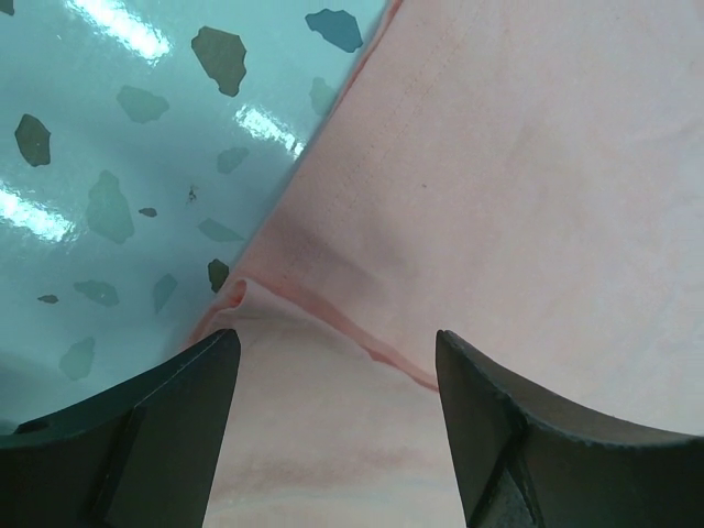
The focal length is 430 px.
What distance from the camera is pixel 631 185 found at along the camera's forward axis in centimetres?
21.1

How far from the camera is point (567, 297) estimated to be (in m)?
0.222

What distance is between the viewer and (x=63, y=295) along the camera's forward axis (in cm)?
13.7

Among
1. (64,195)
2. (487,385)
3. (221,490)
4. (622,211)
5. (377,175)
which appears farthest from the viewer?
(622,211)

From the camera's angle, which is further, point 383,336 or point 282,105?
point 383,336

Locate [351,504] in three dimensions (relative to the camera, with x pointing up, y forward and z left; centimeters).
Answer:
(-12.1, 21.8, 0.4)

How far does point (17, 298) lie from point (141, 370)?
45 mm

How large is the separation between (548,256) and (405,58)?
117mm

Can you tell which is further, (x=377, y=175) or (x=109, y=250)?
(x=377, y=175)

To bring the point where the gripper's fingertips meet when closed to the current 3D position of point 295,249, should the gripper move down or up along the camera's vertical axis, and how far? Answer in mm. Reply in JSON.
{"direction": "up", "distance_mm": 31}

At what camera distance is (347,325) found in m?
0.179

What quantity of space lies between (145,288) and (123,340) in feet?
0.068

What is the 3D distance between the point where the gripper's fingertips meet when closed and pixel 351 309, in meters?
0.031

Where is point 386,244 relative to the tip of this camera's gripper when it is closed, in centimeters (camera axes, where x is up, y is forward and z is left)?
(3.4, 2.5, -1.9)

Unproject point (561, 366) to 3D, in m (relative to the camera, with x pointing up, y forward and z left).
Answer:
(-0.056, 0.240, -0.114)

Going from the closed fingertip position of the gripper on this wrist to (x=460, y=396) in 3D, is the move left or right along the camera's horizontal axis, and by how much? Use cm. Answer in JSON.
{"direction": "right", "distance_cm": 3.5}

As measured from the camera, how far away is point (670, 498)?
1.74 inches

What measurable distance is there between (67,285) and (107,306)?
0.044ft

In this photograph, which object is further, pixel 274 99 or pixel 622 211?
pixel 622 211

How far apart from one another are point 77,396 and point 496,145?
0.185 metres

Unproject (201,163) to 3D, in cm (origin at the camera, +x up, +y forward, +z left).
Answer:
(3.4, 13.9, 5.1)

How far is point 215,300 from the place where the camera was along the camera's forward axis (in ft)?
0.510

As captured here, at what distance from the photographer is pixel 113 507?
71 mm

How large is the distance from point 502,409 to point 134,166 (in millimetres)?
124

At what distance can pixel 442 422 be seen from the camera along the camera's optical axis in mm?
221

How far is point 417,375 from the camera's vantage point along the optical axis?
0.203 meters

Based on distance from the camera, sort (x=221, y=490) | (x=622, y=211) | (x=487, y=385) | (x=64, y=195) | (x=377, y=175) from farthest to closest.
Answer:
(x=622, y=211)
(x=221, y=490)
(x=377, y=175)
(x=64, y=195)
(x=487, y=385)
